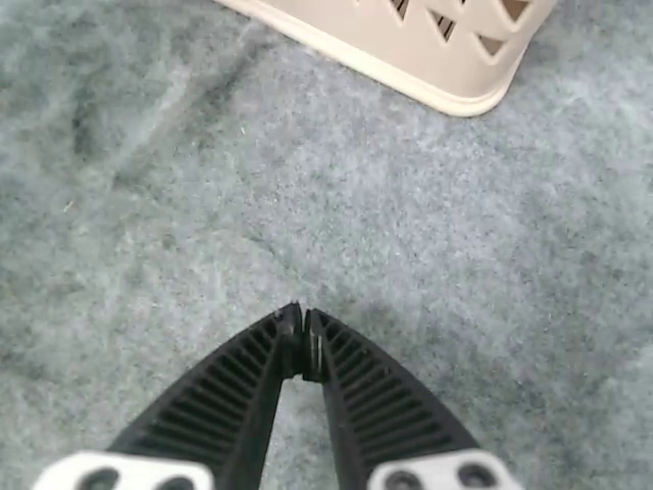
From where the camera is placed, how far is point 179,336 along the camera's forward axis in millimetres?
144

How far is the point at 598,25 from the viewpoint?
18.6 centimetres

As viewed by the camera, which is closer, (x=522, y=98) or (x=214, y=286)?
(x=214, y=286)

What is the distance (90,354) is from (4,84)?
0.334ft

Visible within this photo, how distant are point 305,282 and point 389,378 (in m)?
0.06

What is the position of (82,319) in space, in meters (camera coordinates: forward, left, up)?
(0.143, 0.079, -0.023)

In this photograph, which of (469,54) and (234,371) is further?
(469,54)

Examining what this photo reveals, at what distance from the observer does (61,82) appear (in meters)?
0.16

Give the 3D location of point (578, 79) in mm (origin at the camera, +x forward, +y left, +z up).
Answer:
(179, -93, 64)

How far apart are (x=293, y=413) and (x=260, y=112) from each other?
0.10m

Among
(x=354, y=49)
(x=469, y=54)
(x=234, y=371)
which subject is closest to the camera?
(x=234, y=371)

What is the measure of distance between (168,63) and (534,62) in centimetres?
13.8

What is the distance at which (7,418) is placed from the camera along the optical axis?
135 mm

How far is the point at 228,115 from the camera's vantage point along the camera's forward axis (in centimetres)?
16.5

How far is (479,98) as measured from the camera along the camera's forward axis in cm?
16.7

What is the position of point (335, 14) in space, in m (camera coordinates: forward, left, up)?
(0.158, 0.001, 0.079)

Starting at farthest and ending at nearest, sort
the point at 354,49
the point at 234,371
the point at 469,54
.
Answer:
the point at 354,49, the point at 469,54, the point at 234,371

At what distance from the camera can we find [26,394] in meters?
0.14

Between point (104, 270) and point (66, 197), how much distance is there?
29 millimetres

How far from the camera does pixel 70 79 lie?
0.16 m

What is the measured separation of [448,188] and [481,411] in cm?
7.5

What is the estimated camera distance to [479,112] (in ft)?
0.56

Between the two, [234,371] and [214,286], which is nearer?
[234,371]
